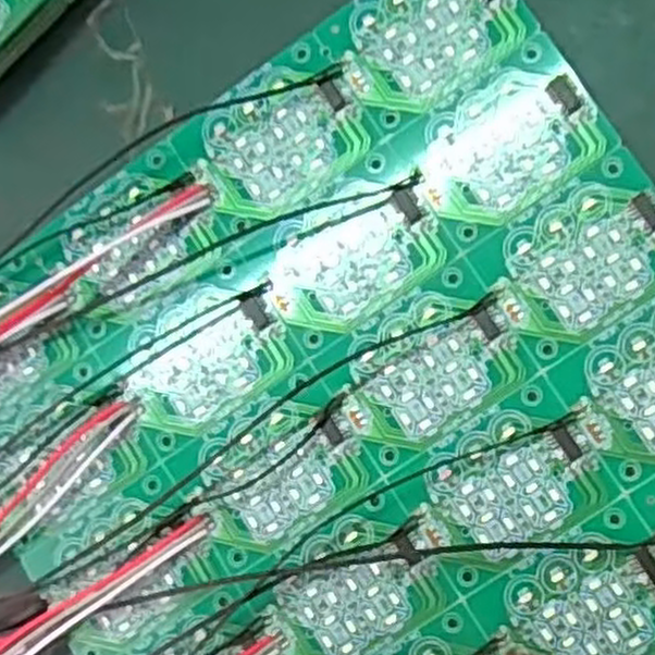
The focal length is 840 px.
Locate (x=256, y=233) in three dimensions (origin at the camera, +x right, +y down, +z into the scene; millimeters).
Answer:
(-19, -24, 240)

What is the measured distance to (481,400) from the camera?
0.708ft

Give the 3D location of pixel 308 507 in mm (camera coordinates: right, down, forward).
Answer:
(-5, 49, 222)

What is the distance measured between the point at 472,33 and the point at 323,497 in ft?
0.428

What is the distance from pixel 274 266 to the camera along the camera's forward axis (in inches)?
9.36

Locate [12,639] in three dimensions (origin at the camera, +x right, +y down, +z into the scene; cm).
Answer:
(-8.6, 8.6, 22.9)

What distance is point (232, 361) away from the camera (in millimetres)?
236

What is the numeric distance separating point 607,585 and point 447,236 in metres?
0.101

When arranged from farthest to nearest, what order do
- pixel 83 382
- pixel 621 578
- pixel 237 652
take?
pixel 83 382 → pixel 237 652 → pixel 621 578

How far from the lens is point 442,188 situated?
0.752 ft

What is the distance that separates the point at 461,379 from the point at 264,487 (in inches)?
2.39

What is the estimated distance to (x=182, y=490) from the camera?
230 mm

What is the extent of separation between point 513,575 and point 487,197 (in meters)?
0.099

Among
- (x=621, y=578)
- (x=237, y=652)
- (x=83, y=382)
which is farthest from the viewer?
(x=83, y=382)

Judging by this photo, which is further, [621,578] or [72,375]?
[72,375]

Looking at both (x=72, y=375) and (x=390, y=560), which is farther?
(x=72, y=375)

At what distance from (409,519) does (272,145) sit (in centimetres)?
10.9

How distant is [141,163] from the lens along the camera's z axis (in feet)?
0.829

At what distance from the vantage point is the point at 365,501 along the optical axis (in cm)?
21.9

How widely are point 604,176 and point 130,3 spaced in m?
0.143

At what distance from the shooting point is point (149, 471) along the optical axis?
0.771 ft

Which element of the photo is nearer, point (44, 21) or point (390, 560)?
point (390, 560)

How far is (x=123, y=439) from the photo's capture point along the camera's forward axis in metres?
0.238
